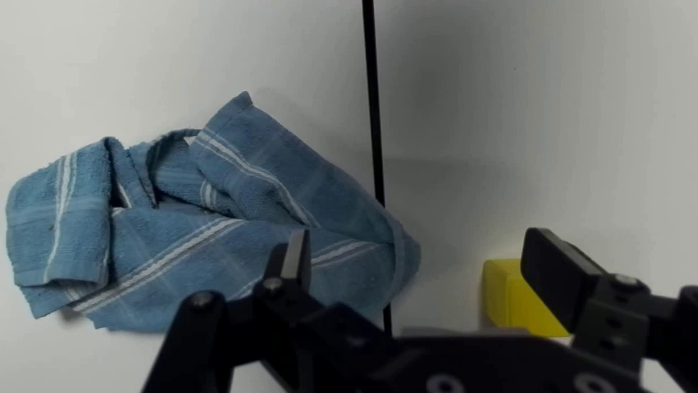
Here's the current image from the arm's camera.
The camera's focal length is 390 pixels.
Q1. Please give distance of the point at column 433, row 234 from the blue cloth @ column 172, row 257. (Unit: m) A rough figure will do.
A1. About 0.22 meters.

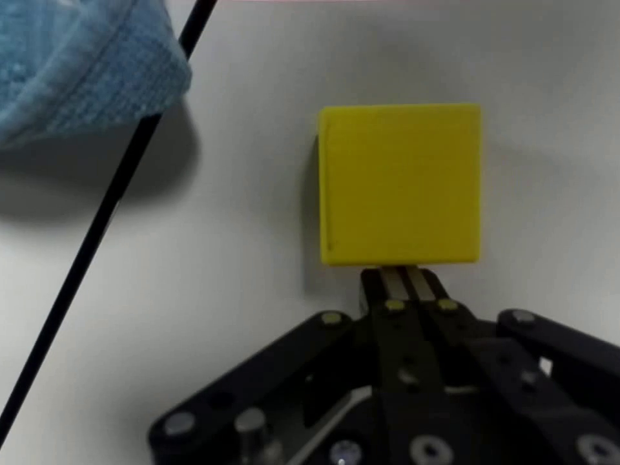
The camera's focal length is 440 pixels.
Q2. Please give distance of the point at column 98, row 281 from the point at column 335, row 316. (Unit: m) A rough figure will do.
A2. About 0.12 meters.

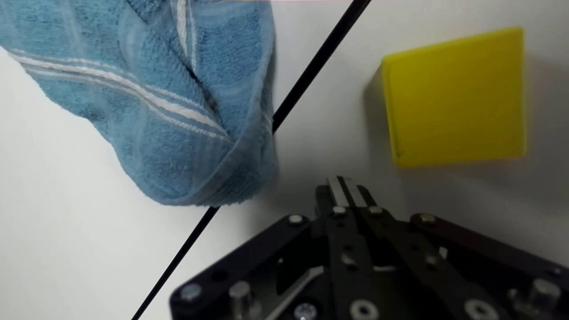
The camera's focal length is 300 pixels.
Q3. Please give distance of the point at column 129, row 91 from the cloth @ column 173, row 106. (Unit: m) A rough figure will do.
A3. About 0.05 meters.

